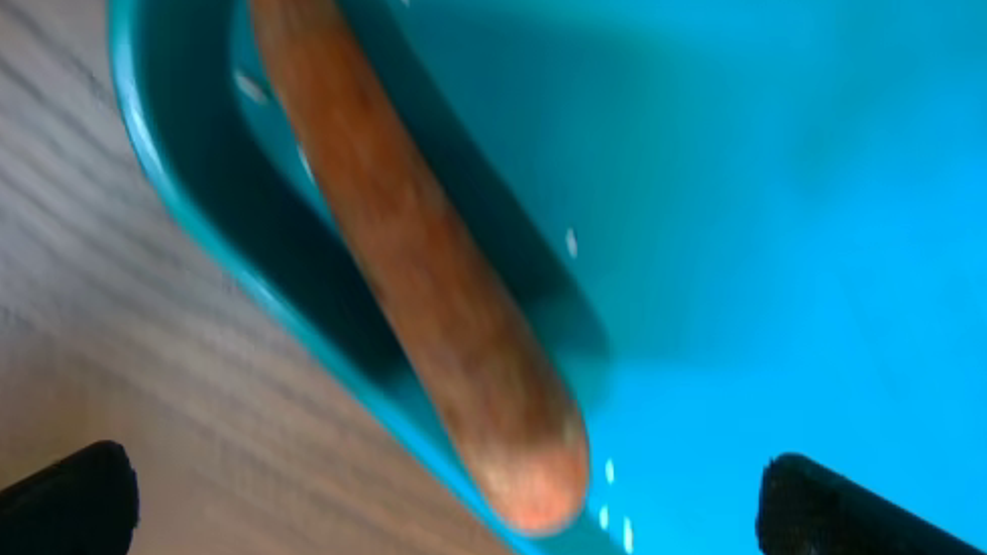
For the orange carrot versus the teal tray at pixel (741, 83) in the camera frame, the vertical direction is down.
Left/right direction to push the orange carrot to the teal tray at pixel (741, 83): right.
